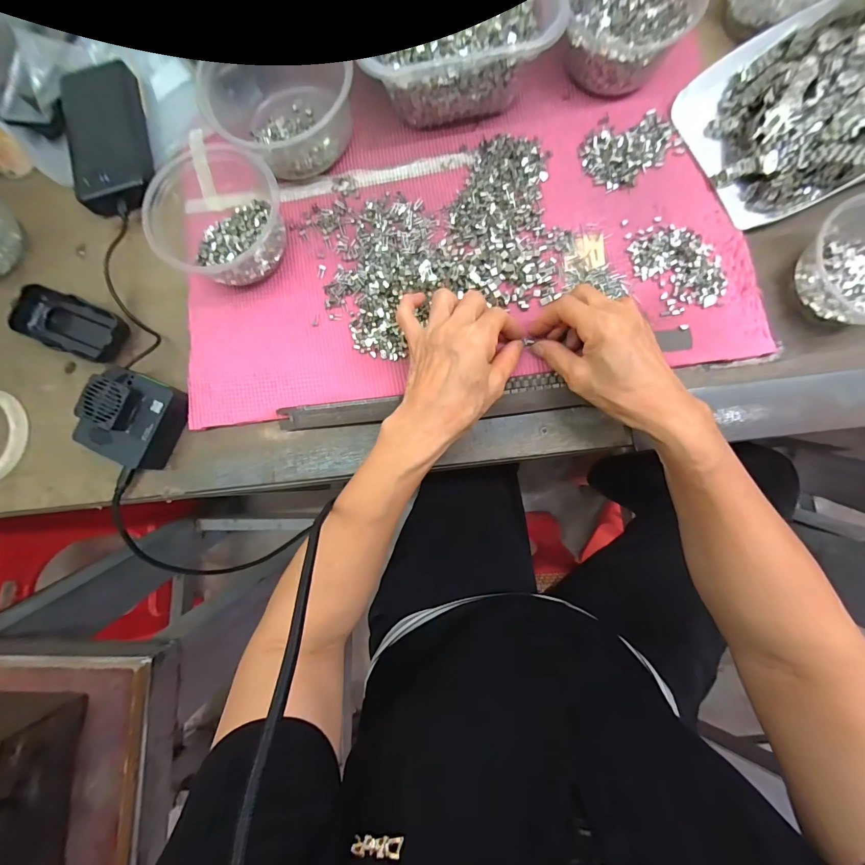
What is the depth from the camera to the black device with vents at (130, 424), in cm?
35.2
